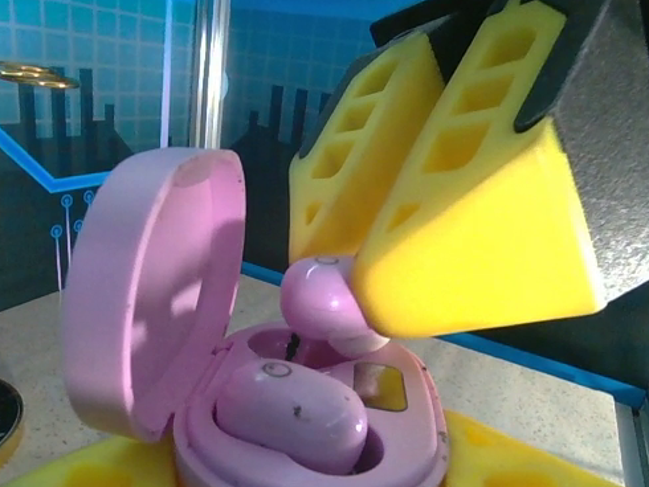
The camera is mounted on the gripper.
**Question:** Out of pixel (x=398, y=93) and pixel (x=413, y=295), which is closer in?
**Answer:** Pixel (x=413, y=295).

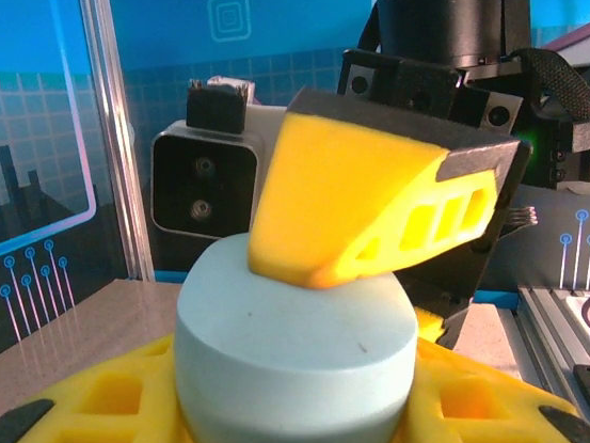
**Question:** Out of pixel (x=114, y=108) and pixel (x=445, y=58), which is closer in?
**Answer:** Pixel (x=445, y=58).

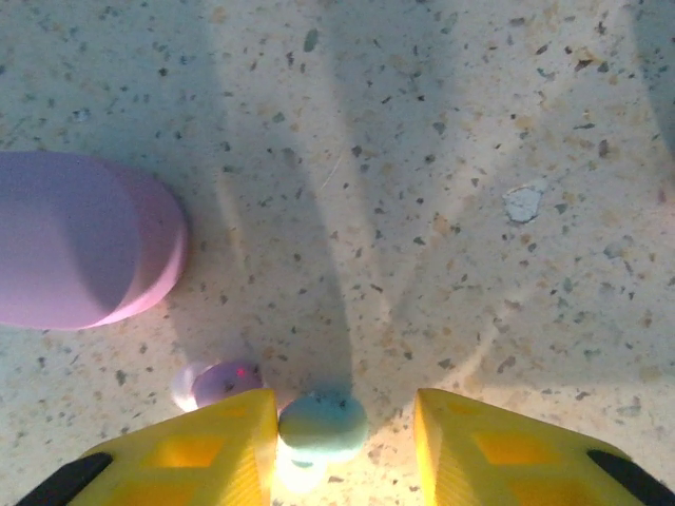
**Question:** Out of pixel (x=341, y=320) and pixel (x=429, y=408), which is closer in?
**Answer:** Pixel (x=429, y=408).

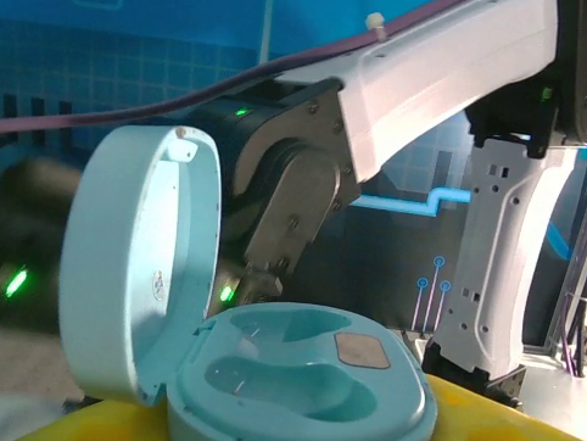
**Question:** Out of pixel (x=514, y=132) and pixel (x=326, y=301), which is closer in?
**Answer:** Pixel (x=514, y=132).

